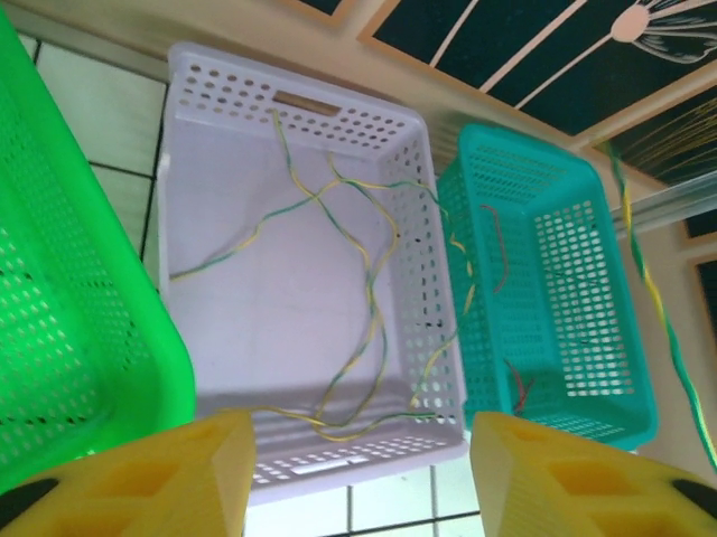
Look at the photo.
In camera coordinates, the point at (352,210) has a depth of 0.484 m.
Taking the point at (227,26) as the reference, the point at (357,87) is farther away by 0.076 m.
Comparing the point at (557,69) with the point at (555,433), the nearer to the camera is the point at (555,433).
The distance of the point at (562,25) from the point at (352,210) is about 0.263 m.
